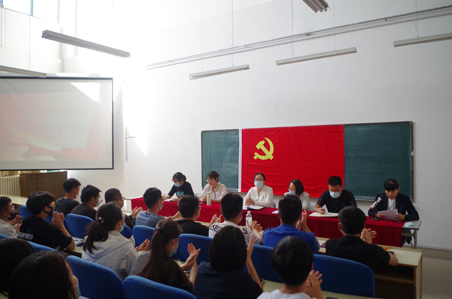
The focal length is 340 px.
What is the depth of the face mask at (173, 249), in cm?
210.0
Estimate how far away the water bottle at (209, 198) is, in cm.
480.0
